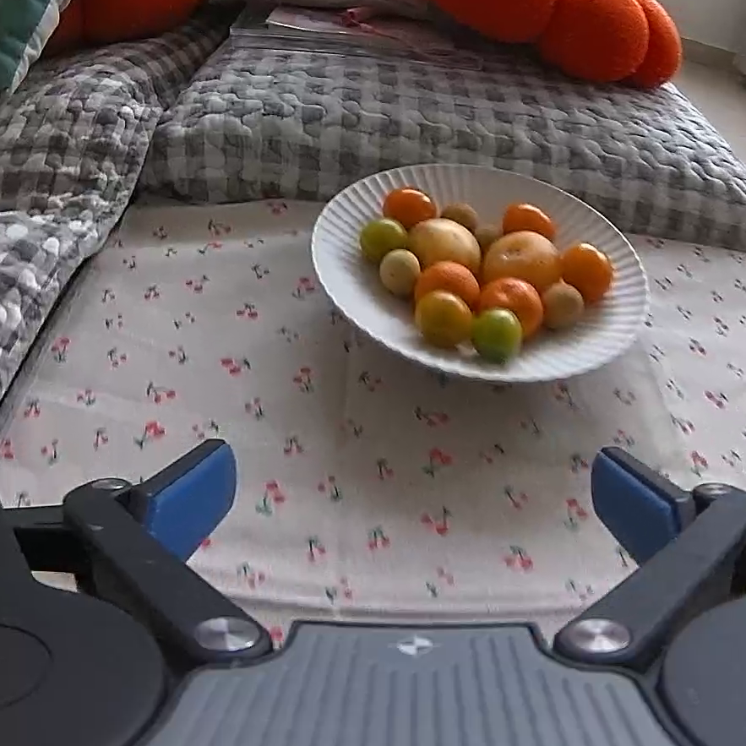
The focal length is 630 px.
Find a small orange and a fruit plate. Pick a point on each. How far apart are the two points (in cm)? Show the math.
Small orange: pixel (514, 295), depth: about 35.4 cm
Fruit plate: pixel (552, 356), depth: about 34.4 cm
Offset in the image plane: about 3.9 cm
Depth offset = 35.4 - 34.4 = 1.0 cm
Total distance = sqrt(offset in the image plane^2 + depth offset^2) = sqrt(3.9^2 + 1.0^2) = 4.0 cm
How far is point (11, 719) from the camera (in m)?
0.04
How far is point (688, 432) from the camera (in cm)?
34.5
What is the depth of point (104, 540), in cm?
7.6
